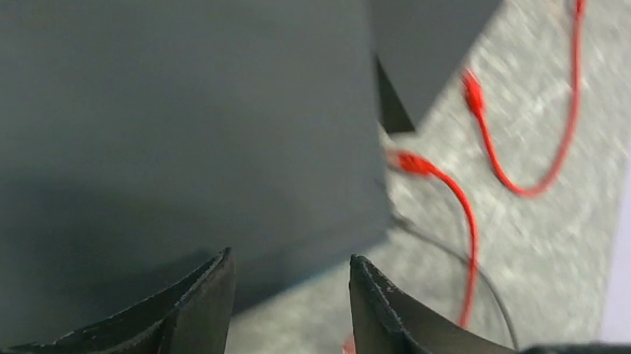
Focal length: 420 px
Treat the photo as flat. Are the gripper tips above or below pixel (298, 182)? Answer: below
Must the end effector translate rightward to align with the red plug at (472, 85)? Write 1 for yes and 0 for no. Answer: 1
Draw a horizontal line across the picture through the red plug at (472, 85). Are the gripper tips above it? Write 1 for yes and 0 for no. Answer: 0
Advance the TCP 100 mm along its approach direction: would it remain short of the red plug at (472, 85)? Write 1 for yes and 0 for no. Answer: 1
